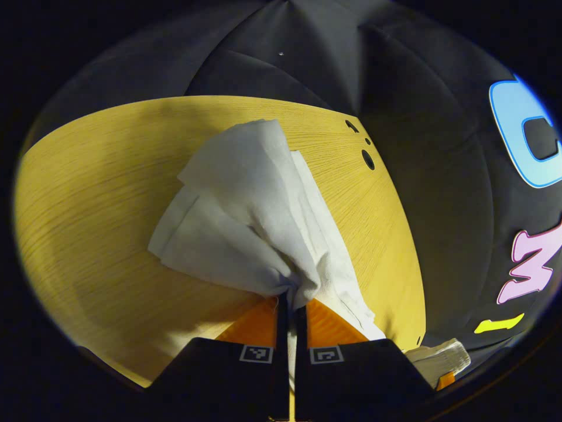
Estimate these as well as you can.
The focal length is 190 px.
Query: I'm checking: the surface at (312, 184) further than 0.5 m from the camera?
Result: no
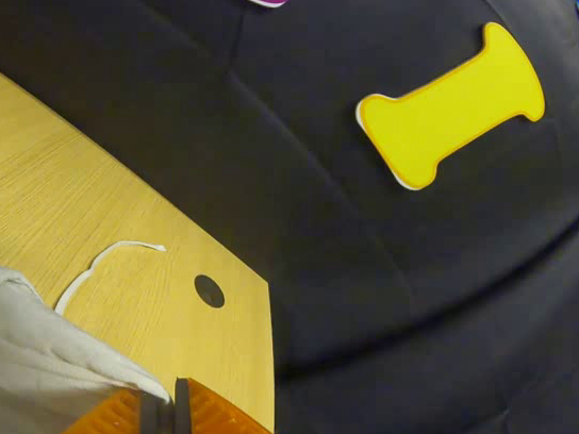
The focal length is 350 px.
Query: I'm checking: the white drawstring at pixel (71, 291) further than 0.5 m from the camera?
Result: no
